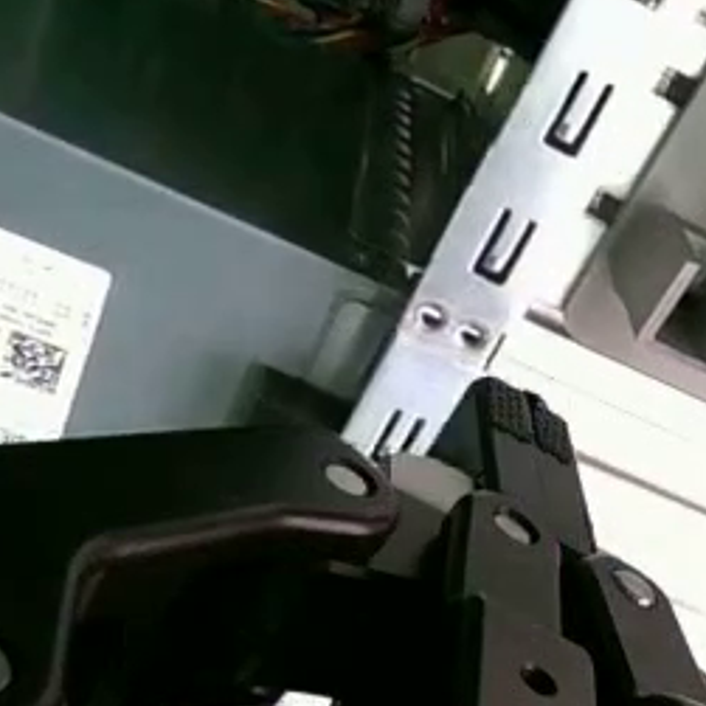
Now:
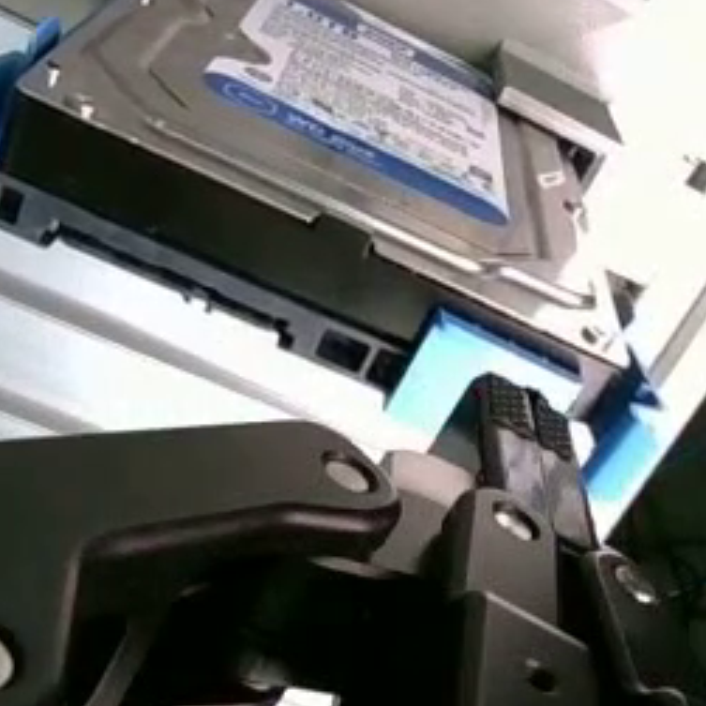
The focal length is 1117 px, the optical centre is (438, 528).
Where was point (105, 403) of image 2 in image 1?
hidden
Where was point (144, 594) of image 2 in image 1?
on the gripper
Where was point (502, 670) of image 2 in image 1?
on the gripper
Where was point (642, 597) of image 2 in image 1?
on the gripper
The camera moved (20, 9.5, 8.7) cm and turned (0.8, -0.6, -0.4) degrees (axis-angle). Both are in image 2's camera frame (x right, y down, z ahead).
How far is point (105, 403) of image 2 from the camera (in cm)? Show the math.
Match in image 1: hidden, so can't triangulate
Depth ≈ 35.9 cm
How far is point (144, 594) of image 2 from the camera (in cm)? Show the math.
Match in image 1: it moves with the camera, so can't triangulate
Depth ≈ 9.5 cm
